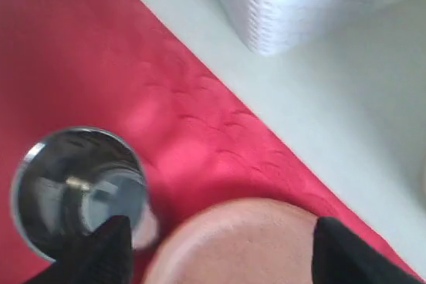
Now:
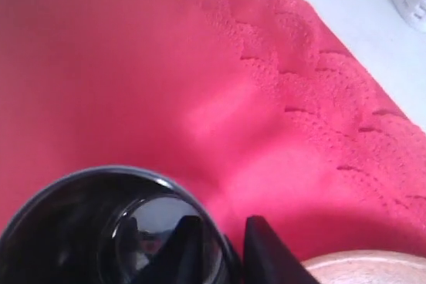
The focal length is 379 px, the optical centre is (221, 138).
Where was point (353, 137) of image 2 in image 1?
[222, 130]
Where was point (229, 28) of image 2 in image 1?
[133, 65]
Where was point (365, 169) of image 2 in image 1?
[232, 150]
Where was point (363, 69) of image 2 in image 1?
[224, 85]
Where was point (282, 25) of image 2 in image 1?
[169, 60]
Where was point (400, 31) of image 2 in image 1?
[249, 56]
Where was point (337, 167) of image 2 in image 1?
[216, 151]
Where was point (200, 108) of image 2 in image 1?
[118, 124]
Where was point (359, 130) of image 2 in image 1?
[224, 124]
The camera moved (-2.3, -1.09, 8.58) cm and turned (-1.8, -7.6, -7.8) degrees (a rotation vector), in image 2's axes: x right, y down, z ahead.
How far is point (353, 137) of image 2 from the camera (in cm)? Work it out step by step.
Same point in image 1: (222, 130)
Lens distortion: small
Corrected for the turn = (222, 130) rotated by (1.8, 7.6, 7.8) degrees = (274, 122)
Disparity in x = 274 - 353 = -79 px
Pixels from centre = 274 - 221 = 53 px
Depth = (focal length * move right - pixels from centre * move ahead) / disparity = (379 * (-2.3) - 53 * 8.58) / (-79) = (-871.7 - 454.74) / (-79) = -1326.44 / (-79) = 16.8 cm
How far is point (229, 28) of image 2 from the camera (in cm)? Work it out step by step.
Same point in image 1: (133, 65)
Lens distortion: small
Corrected for the turn = (133, 65) rotated by (1.8, 7.6, 7.8) degrees = (195, 46)
Disparity in x = 195 - 229 = -34 px
Pixels from centre = 195 - 221 = -26 px
Depth = (focal length * move right - pixels from centre * move ahead) / disparity = (379 * (-2.3) - (-26) * 8.58) / (-34) = (-871.7 - (-223.08)) / (-34) = -648.62 / (-34) = 19.1 cm
